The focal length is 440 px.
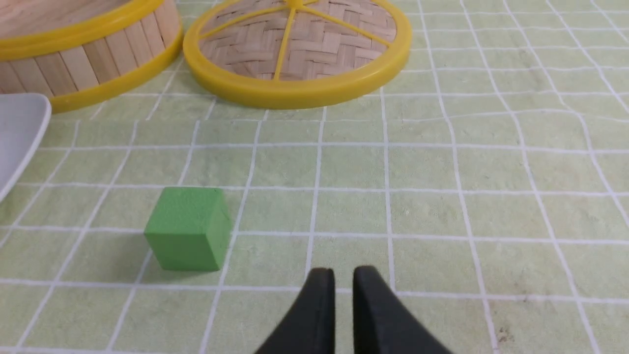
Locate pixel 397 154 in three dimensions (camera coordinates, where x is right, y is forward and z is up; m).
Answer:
(0.054, 0.323, 0.022)

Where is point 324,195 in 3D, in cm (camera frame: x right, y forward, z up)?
(0.0, 30.3, -0.7)

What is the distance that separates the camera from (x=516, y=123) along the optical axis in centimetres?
34.4

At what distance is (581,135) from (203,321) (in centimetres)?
29.2

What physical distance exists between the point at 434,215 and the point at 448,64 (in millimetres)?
196

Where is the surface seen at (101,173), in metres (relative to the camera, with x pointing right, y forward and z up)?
(-0.163, 0.328, 0.008)

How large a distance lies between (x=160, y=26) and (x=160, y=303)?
283mm

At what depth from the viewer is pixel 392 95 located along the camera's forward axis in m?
0.39

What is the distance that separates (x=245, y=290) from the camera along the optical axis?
0.826 feet

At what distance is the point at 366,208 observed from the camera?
29.2cm

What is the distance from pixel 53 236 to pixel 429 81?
1.042 ft

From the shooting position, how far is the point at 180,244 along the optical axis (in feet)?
0.80

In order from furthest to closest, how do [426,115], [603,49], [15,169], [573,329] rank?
[603,49] > [426,115] > [15,169] > [573,329]

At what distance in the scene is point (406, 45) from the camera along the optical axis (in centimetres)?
41.9

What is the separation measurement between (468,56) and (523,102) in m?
0.09

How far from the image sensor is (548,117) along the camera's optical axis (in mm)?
347

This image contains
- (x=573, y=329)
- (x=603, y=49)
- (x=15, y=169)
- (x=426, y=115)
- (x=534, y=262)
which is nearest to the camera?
(x=573, y=329)

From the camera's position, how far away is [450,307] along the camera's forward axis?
0.786 feet

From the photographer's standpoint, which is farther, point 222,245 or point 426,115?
point 426,115

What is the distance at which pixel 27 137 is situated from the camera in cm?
33.1

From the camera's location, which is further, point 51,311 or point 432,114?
point 432,114

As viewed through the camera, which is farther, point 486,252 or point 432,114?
point 432,114

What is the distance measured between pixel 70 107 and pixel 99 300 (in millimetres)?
212
